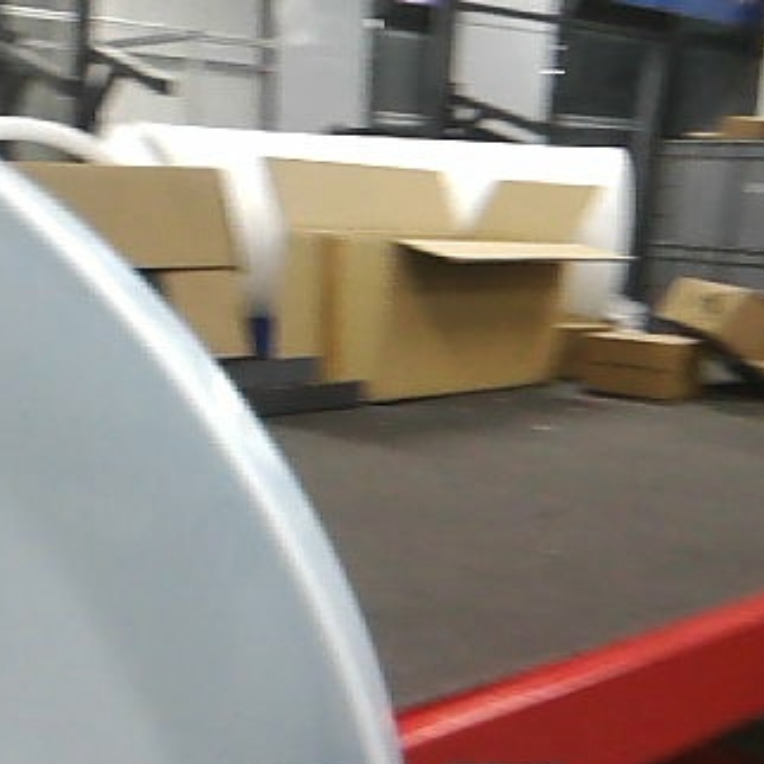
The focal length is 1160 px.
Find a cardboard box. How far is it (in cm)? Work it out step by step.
Location: (644, 366)
Opposite edges: (581, 360), (699, 370)
Size in pixels = √((699 − 581)² + (370 − 360)²) = 118 px
Physical size ≈ 21.1 cm
Distance = focal length × physical size ÷ size in pixels = 1160 × 21.1 ÷ 118 = 207.4 cm
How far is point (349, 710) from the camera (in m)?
0.109
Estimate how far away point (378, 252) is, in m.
1.472
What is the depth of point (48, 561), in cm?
13.9
